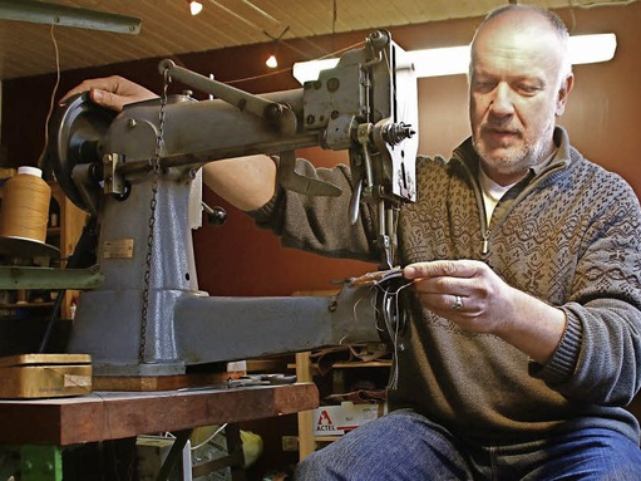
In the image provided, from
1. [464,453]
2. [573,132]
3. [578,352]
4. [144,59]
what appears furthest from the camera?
[144,59]

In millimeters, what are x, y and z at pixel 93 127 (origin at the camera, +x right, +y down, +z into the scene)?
(-425, -211, 1525)

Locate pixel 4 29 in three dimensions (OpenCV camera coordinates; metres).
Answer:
(-2.01, -1.34, 5.18)

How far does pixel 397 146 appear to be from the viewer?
4.29 ft

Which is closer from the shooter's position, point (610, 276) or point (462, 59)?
point (610, 276)

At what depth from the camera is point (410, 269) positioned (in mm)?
1100

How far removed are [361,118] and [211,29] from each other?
4113 mm

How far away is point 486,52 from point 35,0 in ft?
3.14

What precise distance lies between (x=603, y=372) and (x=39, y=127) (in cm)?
556

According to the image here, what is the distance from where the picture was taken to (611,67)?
15.3 feet

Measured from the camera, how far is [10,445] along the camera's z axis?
40.5 inches

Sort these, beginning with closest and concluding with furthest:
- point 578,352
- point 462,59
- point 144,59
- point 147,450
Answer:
point 578,352 → point 147,450 → point 462,59 → point 144,59

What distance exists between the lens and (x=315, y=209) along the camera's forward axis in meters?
1.72

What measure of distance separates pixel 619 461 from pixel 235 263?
423cm

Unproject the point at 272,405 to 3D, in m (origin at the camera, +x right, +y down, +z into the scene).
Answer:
(-0.08, 0.26, 1.29)

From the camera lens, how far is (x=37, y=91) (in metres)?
6.12

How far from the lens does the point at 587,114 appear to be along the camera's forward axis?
4659mm

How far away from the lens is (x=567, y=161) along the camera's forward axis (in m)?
1.60

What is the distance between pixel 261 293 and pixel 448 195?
3623mm

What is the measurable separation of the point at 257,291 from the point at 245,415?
4.02m

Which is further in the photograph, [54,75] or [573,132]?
[54,75]

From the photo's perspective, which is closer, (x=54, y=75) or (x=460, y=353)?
(x=460, y=353)

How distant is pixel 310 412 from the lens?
171 inches
